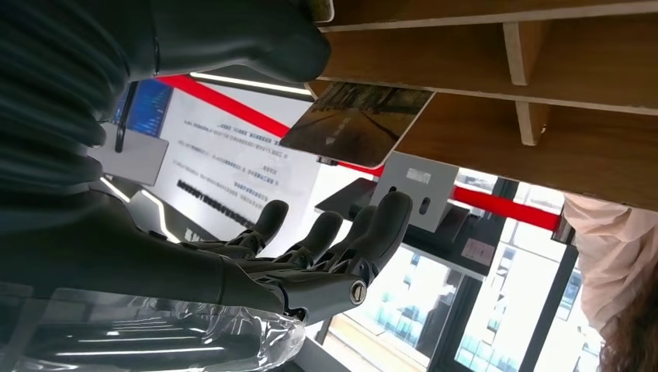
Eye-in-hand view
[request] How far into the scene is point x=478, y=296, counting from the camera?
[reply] The depth is 11.0 feet.
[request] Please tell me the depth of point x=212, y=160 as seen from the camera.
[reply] The camera is 13.6 feet from point x=212, y=160.
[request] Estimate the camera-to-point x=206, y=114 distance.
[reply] I'd estimate 14.4 feet.
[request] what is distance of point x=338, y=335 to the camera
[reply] It's roughly 13.9 feet from the lens.
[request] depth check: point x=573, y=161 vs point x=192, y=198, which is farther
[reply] Point x=192, y=198, by depth.
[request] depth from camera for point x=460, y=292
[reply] Maybe 11.1 feet.
